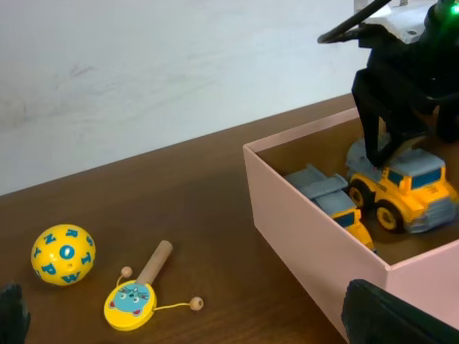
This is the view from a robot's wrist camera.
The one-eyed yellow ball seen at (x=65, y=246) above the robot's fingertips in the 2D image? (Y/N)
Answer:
Y
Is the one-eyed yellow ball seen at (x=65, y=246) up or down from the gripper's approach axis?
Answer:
down
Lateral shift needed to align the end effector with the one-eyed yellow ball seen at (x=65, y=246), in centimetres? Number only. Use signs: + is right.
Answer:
-12
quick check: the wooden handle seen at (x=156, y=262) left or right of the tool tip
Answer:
left
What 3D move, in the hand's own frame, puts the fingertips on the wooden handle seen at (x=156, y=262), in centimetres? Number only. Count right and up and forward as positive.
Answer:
(-3, -16, 20)
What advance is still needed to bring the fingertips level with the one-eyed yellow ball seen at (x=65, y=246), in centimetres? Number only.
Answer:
20
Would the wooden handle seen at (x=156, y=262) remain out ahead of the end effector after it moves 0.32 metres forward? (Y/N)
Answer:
N
